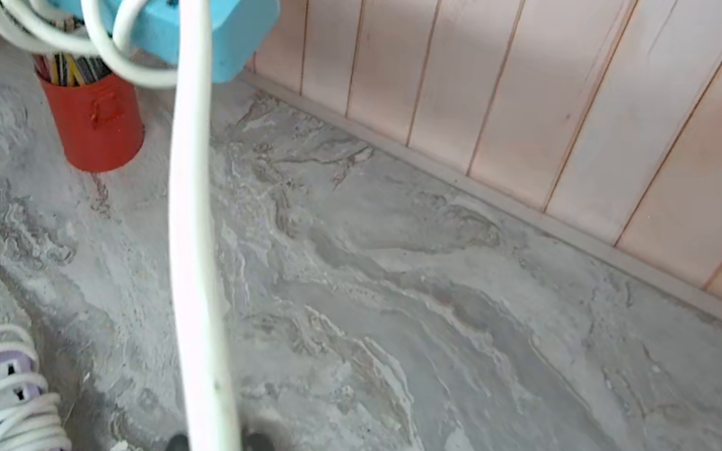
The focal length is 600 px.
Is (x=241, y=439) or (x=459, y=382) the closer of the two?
(x=241, y=439)

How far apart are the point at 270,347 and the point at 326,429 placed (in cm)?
7.5

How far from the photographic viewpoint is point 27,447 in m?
0.389

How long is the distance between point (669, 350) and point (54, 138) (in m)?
0.614

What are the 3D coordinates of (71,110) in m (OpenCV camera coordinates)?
(-0.287, -0.104, 0.543)

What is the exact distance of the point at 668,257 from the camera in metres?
0.631

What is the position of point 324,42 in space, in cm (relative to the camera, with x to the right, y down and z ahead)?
(-4.6, -19.8, 68.5)

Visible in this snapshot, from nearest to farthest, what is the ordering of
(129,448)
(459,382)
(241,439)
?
1. (241,439)
2. (129,448)
3. (459,382)

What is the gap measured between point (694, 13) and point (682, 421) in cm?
28.0

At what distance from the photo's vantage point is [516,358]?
0.544 meters

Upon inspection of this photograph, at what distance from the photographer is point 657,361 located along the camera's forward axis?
557mm

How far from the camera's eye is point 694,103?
534 millimetres

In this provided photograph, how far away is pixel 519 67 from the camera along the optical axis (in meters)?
0.589

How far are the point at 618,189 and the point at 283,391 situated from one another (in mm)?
350

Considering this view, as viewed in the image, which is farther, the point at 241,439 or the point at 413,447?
the point at 413,447

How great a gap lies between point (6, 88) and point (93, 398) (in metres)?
0.413

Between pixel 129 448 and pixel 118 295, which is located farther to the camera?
pixel 118 295

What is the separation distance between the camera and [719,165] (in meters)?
0.556

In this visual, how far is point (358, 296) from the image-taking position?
1.836 feet

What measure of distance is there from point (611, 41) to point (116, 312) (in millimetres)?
471

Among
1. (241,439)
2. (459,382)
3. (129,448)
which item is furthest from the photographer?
(459,382)

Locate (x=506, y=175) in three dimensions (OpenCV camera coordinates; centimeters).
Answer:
(14.1, -5.3, 67.1)

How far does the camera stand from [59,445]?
0.414m
